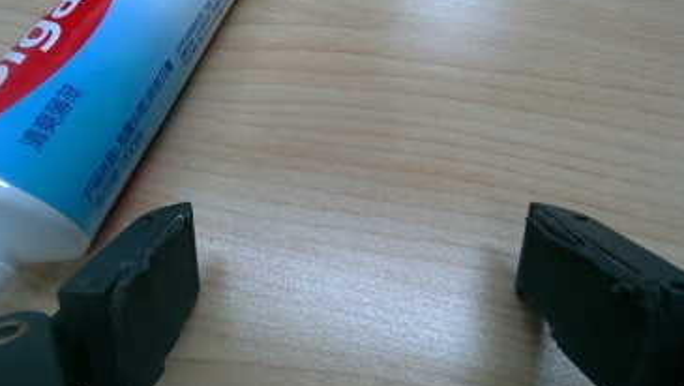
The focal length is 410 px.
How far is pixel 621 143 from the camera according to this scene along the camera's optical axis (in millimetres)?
131

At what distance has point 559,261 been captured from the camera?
0.255 feet

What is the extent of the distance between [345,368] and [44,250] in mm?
74

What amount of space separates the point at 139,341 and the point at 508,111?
0.405 ft

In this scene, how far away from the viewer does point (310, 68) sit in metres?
0.14

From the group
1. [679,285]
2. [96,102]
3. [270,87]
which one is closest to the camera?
[679,285]

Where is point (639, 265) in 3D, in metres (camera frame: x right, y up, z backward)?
(0.047, -0.011, -0.066)

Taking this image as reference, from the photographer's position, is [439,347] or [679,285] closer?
[679,285]

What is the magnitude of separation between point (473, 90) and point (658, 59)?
2.74 inches

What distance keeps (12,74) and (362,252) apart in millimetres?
93

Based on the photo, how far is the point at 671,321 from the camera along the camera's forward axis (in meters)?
0.06

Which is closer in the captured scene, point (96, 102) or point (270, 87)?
point (96, 102)

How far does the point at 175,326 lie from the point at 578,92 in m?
0.14

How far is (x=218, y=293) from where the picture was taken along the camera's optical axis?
0.338 feet

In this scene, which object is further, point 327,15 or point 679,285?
point 327,15

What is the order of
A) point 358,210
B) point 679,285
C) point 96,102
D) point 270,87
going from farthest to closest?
point 270,87
point 358,210
point 96,102
point 679,285

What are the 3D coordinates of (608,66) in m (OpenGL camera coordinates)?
(0.092, 0.044, -0.147)

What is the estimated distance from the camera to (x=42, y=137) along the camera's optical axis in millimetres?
83

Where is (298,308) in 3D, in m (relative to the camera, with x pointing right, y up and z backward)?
(-0.011, -0.029, -0.102)

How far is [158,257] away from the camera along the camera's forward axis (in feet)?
0.23

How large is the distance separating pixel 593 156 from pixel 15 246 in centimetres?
15.5

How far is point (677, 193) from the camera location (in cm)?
12.3

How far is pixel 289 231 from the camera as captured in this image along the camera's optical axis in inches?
4.41
